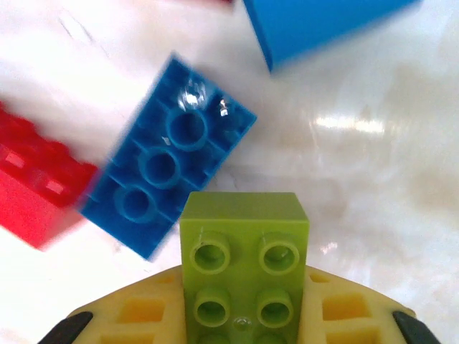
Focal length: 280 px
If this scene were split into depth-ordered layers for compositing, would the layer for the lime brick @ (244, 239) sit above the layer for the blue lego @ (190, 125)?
Yes
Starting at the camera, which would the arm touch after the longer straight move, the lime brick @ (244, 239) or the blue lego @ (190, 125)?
The blue lego
